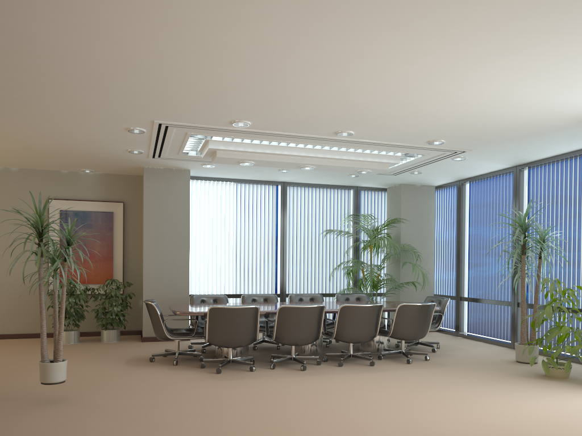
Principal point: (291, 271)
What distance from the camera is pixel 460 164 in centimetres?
826

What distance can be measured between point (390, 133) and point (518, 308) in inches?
155

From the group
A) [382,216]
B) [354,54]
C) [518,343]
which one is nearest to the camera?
[354,54]

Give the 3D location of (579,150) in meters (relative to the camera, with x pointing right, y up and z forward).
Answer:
(4.10, 1.71, 7.12)

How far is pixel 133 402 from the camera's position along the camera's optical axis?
193 inches

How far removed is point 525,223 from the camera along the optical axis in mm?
6905

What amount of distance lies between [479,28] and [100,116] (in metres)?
4.13

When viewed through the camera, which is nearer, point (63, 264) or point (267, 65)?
point (267, 65)

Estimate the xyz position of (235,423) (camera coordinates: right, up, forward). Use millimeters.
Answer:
(-480, -1303, 4293)

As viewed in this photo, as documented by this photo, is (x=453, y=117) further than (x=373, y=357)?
No

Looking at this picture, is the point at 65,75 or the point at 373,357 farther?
the point at 373,357

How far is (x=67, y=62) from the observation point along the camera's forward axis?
420cm

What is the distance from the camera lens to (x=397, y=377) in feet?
20.1

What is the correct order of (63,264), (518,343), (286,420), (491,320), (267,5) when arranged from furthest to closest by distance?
(491,320)
(518,343)
(63,264)
(286,420)
(267,5)

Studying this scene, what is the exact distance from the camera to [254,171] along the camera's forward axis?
903 centimetres

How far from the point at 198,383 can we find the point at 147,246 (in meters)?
3.73

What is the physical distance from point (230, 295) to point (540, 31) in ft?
23.8

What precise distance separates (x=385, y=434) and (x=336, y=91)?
10.4 ft

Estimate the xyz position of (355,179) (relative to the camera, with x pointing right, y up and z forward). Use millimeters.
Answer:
(1257, 1787, 9767)

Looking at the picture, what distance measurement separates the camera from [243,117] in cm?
573

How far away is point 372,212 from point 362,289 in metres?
1.67

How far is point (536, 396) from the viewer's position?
528 centimetres

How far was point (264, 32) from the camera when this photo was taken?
11.9ft
